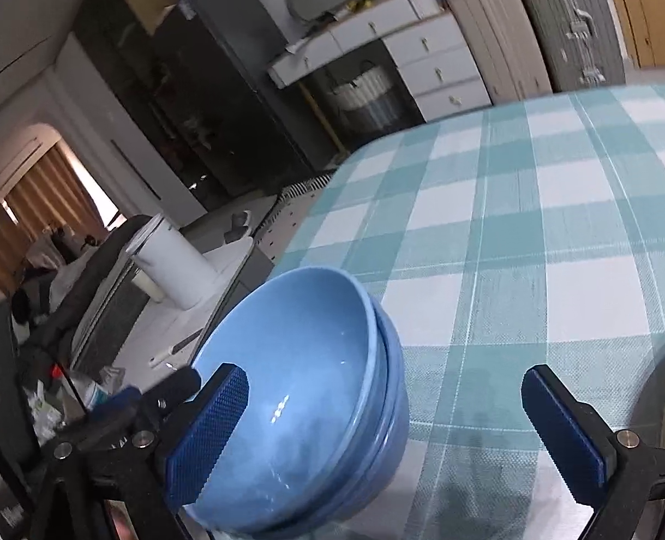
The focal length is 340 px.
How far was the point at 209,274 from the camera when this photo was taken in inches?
31.65

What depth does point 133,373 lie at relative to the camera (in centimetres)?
76.5

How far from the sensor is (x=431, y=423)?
197 mm

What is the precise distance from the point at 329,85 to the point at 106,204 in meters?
2.955

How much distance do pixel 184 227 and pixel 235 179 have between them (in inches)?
41.98

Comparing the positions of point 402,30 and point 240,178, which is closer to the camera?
point 402,30

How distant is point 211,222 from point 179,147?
2.181ft

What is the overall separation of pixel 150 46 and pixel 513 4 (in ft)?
6.733

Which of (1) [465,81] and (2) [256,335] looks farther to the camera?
(1) [465,81]

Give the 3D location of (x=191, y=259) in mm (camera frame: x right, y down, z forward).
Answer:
(-348, -25, 769)

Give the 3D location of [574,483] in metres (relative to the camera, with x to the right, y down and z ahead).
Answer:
(0.060, 0.056, 0.056)

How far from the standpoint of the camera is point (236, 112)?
5.832 feet

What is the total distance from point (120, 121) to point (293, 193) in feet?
5.965

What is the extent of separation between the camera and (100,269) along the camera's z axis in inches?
54.35

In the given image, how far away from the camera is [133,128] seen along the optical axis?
88.51 inches

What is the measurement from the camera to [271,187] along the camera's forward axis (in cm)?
219.3

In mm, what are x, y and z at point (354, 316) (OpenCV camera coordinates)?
(13, 28, 200)

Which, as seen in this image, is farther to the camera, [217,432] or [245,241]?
[245,241]

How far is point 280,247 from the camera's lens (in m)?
1.557

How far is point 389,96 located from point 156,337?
56.78 inches

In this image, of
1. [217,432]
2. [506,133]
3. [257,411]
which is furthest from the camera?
[506,133]

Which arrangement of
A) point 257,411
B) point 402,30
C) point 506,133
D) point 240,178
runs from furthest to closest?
point 240,178
point 402,30
point 506,133
point 257,411

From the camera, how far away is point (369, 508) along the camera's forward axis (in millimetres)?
177
